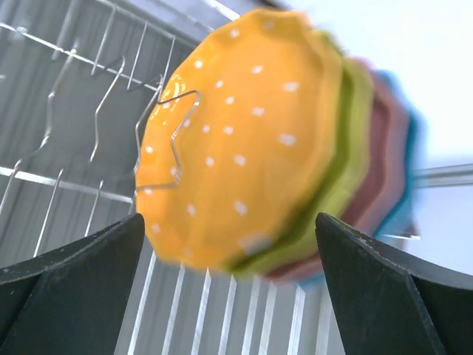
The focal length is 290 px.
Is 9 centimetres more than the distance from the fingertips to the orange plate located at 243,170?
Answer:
yes
